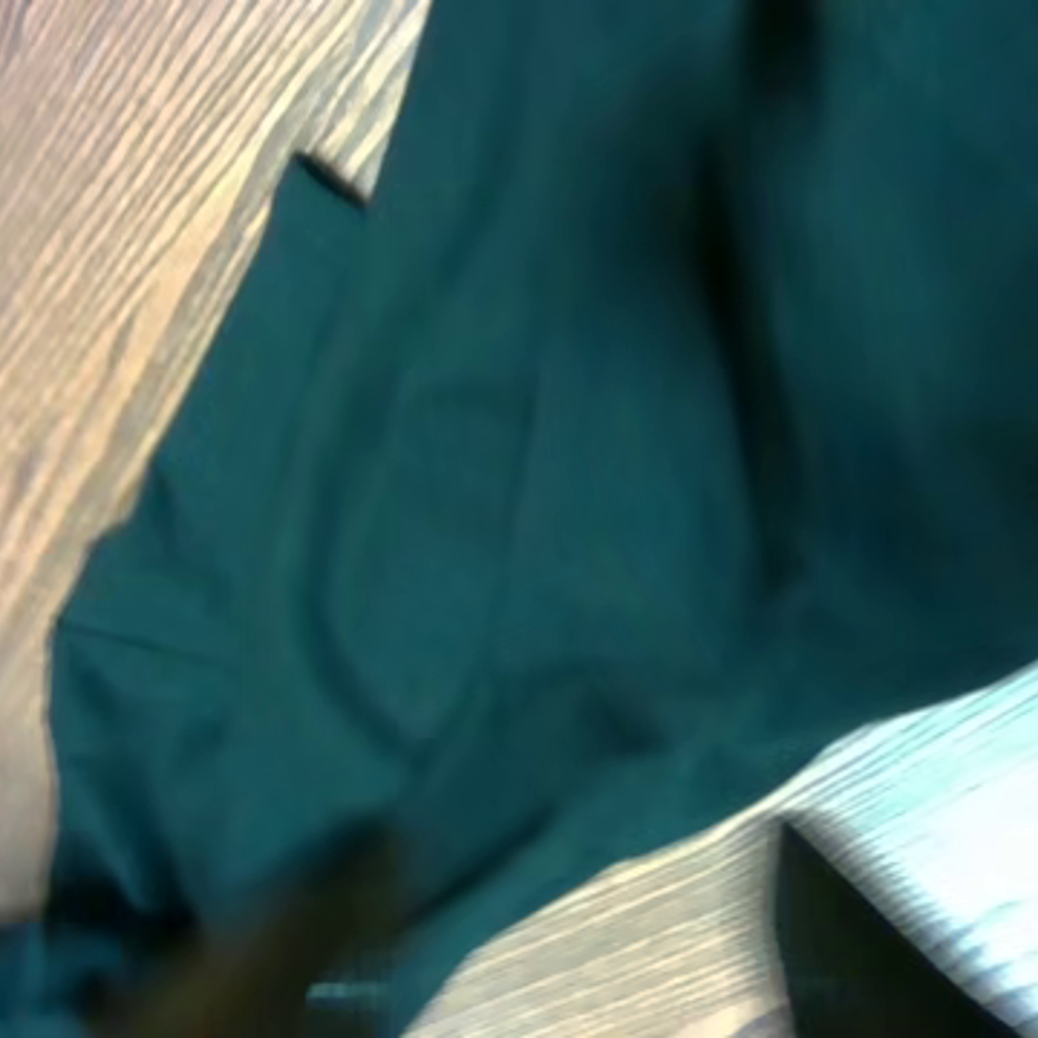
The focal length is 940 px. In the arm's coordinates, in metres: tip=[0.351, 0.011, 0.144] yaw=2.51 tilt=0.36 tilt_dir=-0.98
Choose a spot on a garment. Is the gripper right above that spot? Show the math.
Garment: at (803, 364)
Going straight down, the gripper lands at: (782, 488)
Offset right in the image: about 0.002 m
Offset up in the image: about 0.030 m
Image right, in the arm's axes = (cos(yaw), sin(yaw)) = (cos(2.51), sin(2.51)) = (-0.807, 0.590)
Image up, in the arm's axes = (-sin(yaw), cos(yaw)) = (-0.590, -0.807)
Move = offset right * image right + offset up * image up = 0.002 * (-0.807, 0.590) + 0.030 * (-0.590, -0.807) = (-0.019, -0.023) m
Target = tip + move = (0.351, 0.011) + (-0.019, -0.023) = (0.332, -0.012) m
Distance to move = sqrt((-0.019)^2 + (-0.023)^2) = 0.030 m
Lined up (within 0.02 m)? 0.030 >= 0.02, so no
